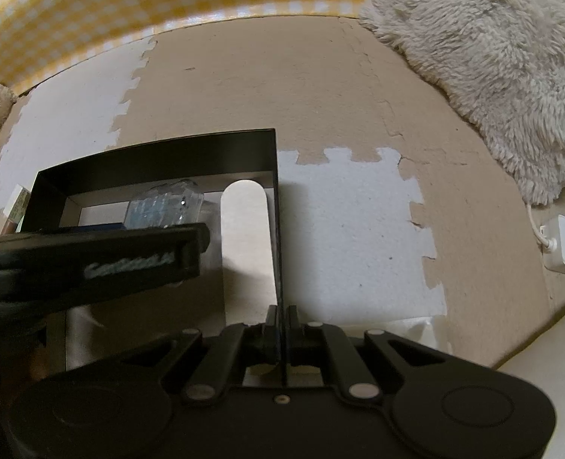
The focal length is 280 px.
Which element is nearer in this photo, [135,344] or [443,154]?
[135,344]

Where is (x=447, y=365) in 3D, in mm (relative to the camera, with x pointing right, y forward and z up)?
(45, 59, -36)

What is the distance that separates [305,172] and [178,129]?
0.446 ft

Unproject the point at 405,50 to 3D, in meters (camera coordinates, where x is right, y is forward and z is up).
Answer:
(0.152, 0.272, 0.226)

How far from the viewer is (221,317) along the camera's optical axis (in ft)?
0.60

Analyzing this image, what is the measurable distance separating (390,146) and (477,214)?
0.344 ft

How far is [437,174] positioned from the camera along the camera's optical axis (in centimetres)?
22.8

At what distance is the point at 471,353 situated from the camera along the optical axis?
0.17 meters

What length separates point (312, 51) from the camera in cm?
29.7

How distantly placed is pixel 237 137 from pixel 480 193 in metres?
0.23

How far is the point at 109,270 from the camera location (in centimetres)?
7.4

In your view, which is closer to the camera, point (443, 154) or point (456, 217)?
point (456, 217)

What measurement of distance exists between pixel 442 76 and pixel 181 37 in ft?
1.18

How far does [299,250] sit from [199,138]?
0.347 ft

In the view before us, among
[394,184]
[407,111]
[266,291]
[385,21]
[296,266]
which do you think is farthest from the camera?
[385,21]

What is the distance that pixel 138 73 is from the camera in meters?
0.30

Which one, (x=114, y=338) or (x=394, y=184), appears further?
(x=394, y=184)

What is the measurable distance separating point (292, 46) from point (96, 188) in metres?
0.28

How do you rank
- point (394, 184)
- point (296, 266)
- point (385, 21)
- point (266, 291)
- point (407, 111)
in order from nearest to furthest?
point (266, 291)
point (296, 266)
point (394, 184)
point (407, 111)
point (385, 21)

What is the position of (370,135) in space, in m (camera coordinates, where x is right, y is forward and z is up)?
(0.082, 0.243, 0.089)

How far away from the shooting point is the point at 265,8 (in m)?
0.33

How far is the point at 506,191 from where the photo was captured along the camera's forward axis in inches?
8.71

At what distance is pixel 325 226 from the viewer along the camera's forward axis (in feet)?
0.69
